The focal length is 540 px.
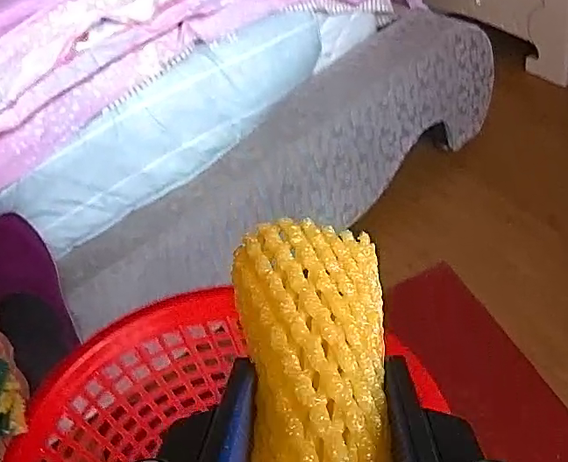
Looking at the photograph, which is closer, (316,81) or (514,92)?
(316,81)

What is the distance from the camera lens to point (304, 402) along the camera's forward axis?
0.103 meters

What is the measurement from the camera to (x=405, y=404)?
96 mm

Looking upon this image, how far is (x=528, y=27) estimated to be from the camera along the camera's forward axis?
1.272 metres

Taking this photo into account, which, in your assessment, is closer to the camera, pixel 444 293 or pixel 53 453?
pixel 53 453

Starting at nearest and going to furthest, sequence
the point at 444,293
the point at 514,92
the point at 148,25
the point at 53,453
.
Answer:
1. the point at 53,453
2. the point at 444,293
3. the point at 148,25
4. the point at 514,92

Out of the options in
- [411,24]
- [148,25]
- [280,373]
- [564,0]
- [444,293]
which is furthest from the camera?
[564,0]

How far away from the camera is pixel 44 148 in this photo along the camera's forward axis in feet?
2.309

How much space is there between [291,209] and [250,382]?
0.785 m

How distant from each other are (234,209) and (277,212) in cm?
8.7

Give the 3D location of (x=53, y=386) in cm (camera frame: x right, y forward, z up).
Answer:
(-11.5, 24.1, -7.5)

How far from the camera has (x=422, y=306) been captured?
45.3 centimetres

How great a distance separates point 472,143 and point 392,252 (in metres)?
0.370

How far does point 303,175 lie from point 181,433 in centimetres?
79.3

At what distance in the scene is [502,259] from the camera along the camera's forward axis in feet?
3.013

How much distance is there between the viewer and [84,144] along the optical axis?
0.730 meters

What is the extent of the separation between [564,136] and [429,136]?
341 millimetres

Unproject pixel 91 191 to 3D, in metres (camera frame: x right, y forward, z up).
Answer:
(-0.284, 0.763, 0.059)

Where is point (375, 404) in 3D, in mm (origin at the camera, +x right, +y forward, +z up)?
(18, 105, -35)

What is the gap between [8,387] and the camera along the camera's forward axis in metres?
0.169

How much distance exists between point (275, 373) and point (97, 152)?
27.69 inches

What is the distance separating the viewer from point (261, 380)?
4.38 inches

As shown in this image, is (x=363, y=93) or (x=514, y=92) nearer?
(x=363, y=93)
